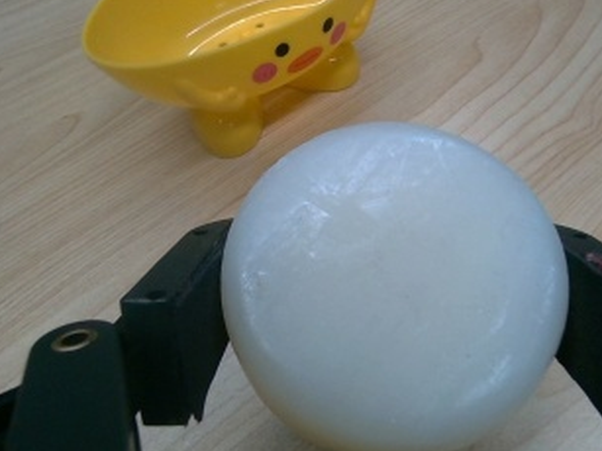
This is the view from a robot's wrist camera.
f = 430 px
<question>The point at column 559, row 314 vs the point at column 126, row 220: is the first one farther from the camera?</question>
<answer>nope</answer>
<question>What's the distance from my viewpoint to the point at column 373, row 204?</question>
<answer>7.4cm</answer>
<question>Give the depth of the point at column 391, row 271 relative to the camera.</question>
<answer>7.1cm</answer>
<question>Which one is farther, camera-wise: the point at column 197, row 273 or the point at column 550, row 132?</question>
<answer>the point at column 550, row 132</answer>
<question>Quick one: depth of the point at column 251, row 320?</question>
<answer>7.3cm</answer>
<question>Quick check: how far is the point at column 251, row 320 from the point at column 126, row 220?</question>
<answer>12.7cm</answer>
